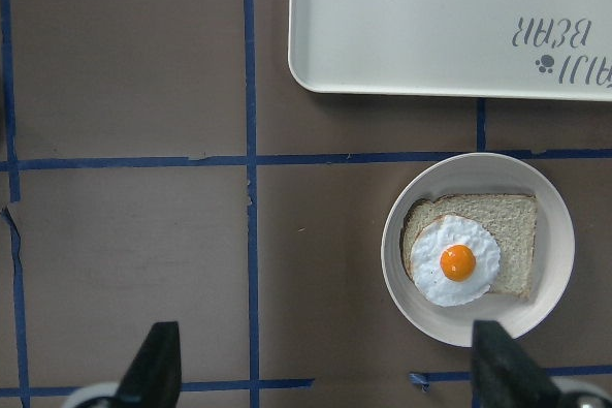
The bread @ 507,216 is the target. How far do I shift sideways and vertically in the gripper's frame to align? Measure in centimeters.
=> right by 21.3, down by 3.6
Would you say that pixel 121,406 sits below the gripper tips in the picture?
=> yes
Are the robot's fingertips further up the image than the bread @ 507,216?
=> no
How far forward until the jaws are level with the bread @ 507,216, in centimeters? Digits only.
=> 33.0
